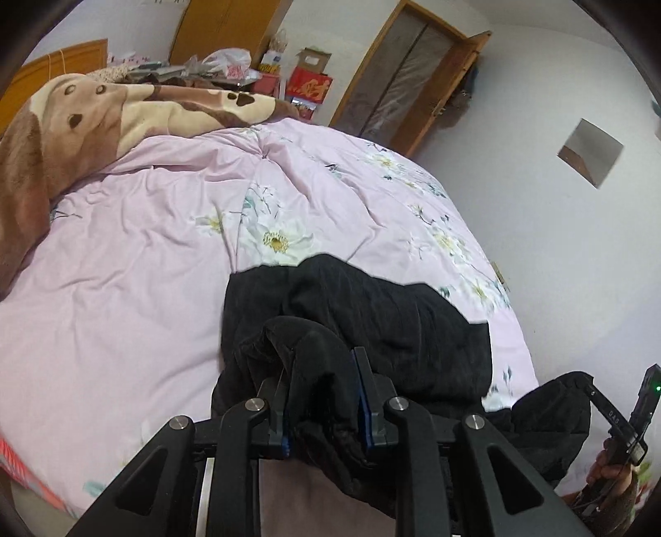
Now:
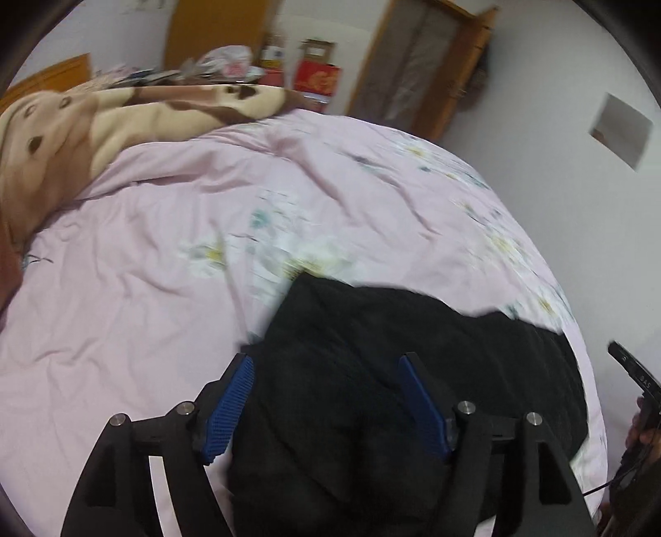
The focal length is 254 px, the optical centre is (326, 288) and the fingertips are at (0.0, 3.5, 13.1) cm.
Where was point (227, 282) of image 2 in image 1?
[223, 240]
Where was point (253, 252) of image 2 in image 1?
[242, 223]
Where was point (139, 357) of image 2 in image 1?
[156, 283]
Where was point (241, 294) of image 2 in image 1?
[233, 248]
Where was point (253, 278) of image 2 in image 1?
[242, 238]
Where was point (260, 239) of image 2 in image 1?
[248, 215]
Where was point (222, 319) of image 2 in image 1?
[219, 262]
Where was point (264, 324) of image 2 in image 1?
[247, 267]
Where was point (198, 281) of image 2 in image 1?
[202, 238]
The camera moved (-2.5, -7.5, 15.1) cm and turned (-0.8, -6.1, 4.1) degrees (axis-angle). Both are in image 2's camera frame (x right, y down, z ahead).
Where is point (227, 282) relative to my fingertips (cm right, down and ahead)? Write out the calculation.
In image 1: (223, 240)
Lens distortion: too large to triangulate
Depth ≈ 31.2 cm
Right of the camera ≈ -12.8 cm
Down from the camera ≈ -0.8 cm
From the fingertips = (right, down, depth) − fingertips = (-12.8, -0.8, 31.2) − (0.0, 3.5, 13.1) = (-12.8, -4.3, 18.1) cm
Would closing now pinch that exact spot? no
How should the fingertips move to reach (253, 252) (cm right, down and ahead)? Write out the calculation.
In image 1: (242, 223)
Lens distortion: too large to triangulate
Depth ≈ 33.3 cm
Right of the camera ≈ -10.0 cm
Down from the camera ≈ -4.9 cm
From the fingertips = (right, down, depth) − fingertips = (-10.0, -4.9, 33.3) − (0.0, 3.5, 13.1) = (-10.0, -8.4, 20.2) cm
Would closing now pinch that exact spot? no
